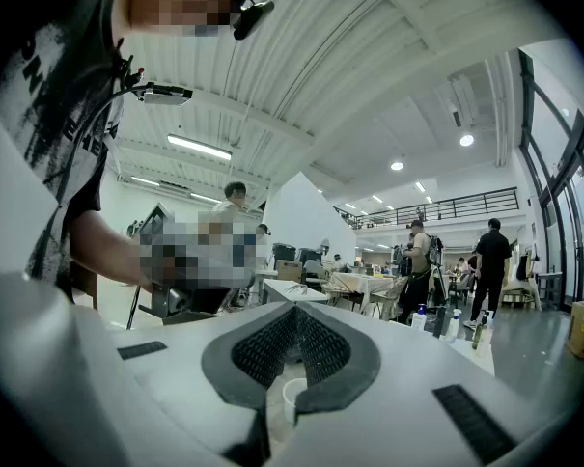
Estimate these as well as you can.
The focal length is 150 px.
range pixel (282, 270) to pixel (356, 104) (feet): 9.8
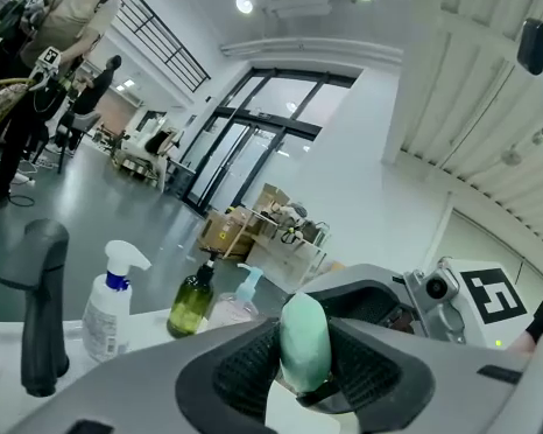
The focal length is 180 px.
range pixel (325, 103) to pixel (346, 130) (feet): 3.7
